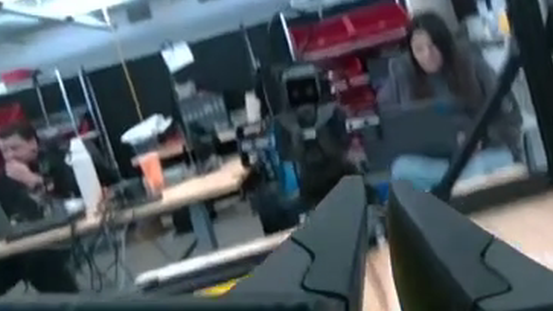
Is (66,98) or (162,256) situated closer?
(162,256)

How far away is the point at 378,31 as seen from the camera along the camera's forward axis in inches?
171.69

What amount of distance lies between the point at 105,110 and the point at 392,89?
2904 millimetres

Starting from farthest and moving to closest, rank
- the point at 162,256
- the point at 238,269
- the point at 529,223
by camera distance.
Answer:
1. the point at 162,256
2. the point at 238,269
3. the point at 529,223

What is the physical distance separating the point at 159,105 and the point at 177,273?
3.631 meters

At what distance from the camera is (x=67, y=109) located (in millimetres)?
4300

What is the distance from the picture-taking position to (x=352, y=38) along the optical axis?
437.9 cm

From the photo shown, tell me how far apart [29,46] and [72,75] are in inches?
20.29

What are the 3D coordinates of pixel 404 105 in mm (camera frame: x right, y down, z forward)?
(571, -221, 2142)

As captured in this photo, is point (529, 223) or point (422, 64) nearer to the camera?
point (529, 223)

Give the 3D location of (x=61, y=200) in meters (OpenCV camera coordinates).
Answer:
(-1.033, 0.211, 2.538)

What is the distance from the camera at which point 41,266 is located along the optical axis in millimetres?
2826

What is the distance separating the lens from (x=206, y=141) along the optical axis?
3.248 meters

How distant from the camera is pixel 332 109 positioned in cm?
59.9

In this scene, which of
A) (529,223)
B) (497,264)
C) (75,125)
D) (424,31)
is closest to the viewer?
(497,264)

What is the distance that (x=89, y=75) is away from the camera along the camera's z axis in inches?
170.83

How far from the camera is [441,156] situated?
1.841 m

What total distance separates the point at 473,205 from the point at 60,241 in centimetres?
202.2

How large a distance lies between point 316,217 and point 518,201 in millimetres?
754

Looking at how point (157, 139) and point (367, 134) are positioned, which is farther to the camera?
point (157, 139)

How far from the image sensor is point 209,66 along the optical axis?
4.361 m

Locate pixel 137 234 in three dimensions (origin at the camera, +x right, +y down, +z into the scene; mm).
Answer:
(-980, 553, 3718)

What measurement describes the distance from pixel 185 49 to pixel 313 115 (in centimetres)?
393.2
